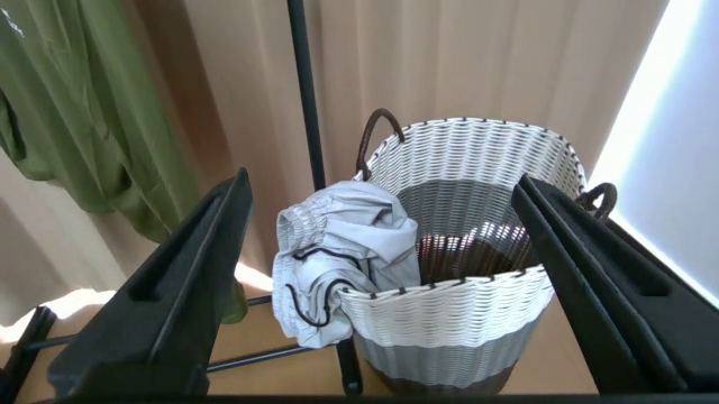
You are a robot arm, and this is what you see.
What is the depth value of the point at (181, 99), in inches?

approx. 26.5 inches

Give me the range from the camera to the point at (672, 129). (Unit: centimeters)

approx. 77.5 centimeters

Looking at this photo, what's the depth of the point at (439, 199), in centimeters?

approx. 79.9 centimeters

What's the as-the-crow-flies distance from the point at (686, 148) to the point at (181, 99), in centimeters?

approx. 102.7 centimeters

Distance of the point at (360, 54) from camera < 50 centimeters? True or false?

false

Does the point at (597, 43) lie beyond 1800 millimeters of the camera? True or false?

false

